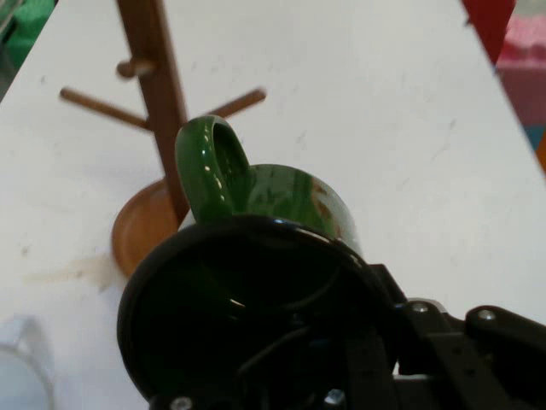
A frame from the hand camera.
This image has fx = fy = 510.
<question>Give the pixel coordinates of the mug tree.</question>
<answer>[159, 102]</answer>
